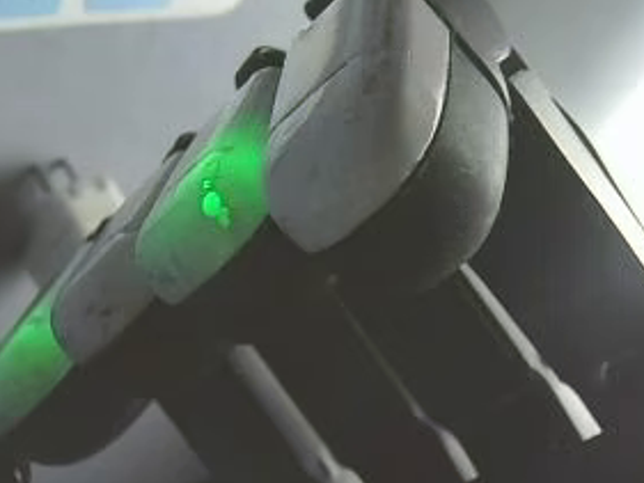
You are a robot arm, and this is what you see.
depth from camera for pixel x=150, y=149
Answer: 14.4 inches
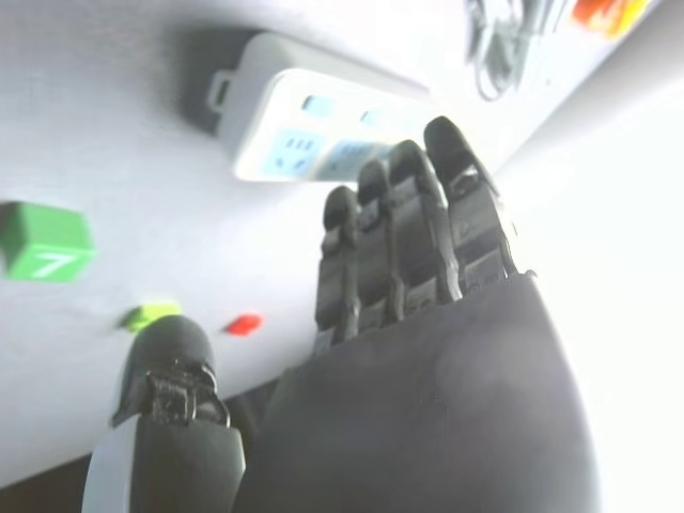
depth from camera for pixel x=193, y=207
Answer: 9.0 inches
